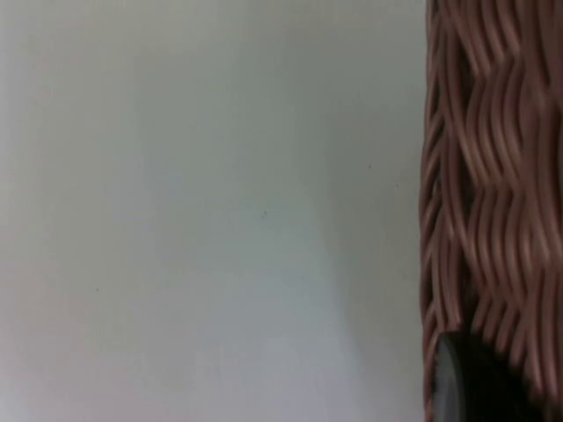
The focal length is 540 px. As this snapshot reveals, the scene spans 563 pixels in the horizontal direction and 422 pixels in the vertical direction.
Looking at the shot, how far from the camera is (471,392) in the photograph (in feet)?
0.369

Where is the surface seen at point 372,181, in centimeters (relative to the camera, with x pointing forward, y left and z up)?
(27.9, -4.5, 2.0)

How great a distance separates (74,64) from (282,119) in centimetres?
9.4

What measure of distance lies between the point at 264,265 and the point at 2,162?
0.117m

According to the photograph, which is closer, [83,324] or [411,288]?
[83,324]

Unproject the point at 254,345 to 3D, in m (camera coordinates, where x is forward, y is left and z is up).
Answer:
(0.250, 0.014, -0.058)

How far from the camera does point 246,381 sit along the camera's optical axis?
24.8 cm

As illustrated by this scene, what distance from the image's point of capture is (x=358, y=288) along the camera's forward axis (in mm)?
274

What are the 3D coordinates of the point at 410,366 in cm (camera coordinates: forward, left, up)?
(28.5, -6.6, -7.7)

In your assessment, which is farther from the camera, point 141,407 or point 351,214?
point 351,214

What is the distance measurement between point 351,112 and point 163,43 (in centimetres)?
9.8

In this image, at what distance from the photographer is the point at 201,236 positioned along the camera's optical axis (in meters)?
0.241

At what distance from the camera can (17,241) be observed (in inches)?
8.33

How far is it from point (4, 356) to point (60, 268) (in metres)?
0.038

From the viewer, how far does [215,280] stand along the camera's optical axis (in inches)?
9.57

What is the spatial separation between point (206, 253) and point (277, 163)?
0.055m

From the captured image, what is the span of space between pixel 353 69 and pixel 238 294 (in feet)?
0.424

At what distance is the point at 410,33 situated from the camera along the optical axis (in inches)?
11.65

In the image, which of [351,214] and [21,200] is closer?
[21,200]

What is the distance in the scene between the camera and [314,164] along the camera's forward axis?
0.873 ft

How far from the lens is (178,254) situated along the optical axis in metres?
0.237
